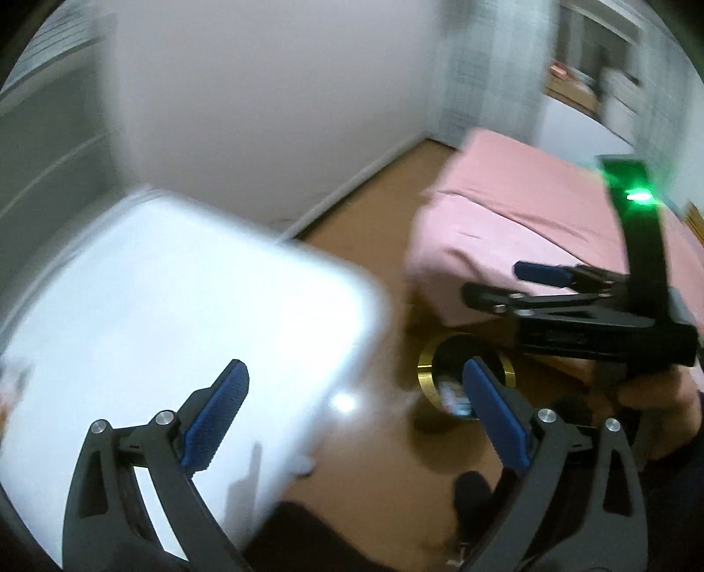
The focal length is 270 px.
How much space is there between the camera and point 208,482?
0.354ft

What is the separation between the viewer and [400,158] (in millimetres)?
2215

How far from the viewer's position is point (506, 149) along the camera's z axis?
1.376 meters

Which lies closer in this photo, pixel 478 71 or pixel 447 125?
pixel 478 71

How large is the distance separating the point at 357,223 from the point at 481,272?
96.4 centimetres

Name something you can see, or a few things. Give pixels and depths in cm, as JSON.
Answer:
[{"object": "pink cover", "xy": [519, 229], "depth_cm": 74.7}, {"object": "white table", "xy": [176, 317], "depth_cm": 18.2}]

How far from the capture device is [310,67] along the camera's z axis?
2.499ft

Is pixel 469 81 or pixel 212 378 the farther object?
pixel 469 81

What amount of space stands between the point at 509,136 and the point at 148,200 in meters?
3.018

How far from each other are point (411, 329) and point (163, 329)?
90.1cm

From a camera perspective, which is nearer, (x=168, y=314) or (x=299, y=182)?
(x=168, y=314)

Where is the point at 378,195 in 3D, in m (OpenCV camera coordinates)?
(0.166, -0.587, 1.668)

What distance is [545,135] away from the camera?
1.888m

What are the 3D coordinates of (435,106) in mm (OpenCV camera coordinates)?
(882, -1917, 2319)

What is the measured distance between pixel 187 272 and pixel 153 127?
50.7 centimetres

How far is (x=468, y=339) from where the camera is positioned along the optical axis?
68.3 centimetres

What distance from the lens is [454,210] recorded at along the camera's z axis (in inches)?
30.19

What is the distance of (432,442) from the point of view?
0.701 metres
